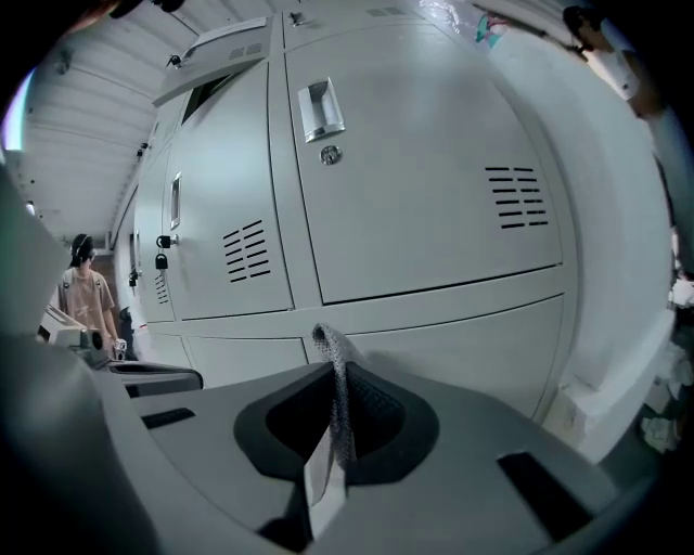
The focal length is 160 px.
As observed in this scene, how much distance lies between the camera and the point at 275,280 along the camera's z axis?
0.526 feet

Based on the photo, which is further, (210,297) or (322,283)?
(210,297)

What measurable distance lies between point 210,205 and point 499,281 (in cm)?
34.0

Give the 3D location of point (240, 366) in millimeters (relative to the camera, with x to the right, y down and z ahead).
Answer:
(-150, 124, 190)

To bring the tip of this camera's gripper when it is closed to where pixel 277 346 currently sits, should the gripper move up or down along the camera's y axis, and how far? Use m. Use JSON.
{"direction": "down", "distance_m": 0.023}

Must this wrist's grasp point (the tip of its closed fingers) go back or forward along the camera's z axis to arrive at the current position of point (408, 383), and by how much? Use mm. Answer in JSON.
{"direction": "back", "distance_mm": 32}

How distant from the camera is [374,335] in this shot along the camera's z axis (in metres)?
0.144

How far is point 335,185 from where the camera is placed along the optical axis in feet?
0.453

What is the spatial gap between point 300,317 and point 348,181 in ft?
0.449

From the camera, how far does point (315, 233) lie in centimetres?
14.7

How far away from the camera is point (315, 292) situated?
153 millimetres

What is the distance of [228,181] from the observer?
0.163 metres

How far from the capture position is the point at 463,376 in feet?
0.421

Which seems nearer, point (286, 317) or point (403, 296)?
point (403, 296)

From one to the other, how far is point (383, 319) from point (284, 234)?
124 mm

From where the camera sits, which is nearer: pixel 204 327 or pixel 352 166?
pixel 352 166

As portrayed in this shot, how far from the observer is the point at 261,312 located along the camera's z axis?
0.171m

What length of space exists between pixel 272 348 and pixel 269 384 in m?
0.115

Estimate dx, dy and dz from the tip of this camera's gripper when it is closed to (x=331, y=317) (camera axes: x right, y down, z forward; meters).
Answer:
(-0.008, -0.017, 0.044)

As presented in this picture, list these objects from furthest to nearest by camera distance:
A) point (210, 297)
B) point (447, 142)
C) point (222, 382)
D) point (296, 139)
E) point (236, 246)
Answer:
1. point (222, 382)
2. point (210, 297)
3. point (236, 246)
4. point (296, 139)
5. point (447, 142)

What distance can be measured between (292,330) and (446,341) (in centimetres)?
15.0

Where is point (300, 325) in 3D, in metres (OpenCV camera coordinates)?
(-0.047, 0.048, 0.159)

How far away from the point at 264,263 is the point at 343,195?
105 millimetres

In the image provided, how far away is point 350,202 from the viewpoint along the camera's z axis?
5.40 inches

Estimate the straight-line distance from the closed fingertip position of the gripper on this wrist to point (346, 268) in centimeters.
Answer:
7.3

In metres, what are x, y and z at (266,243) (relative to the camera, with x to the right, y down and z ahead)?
(-0.084, -0.037, 0.159)

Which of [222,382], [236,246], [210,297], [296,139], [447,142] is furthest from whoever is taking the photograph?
[222,382]
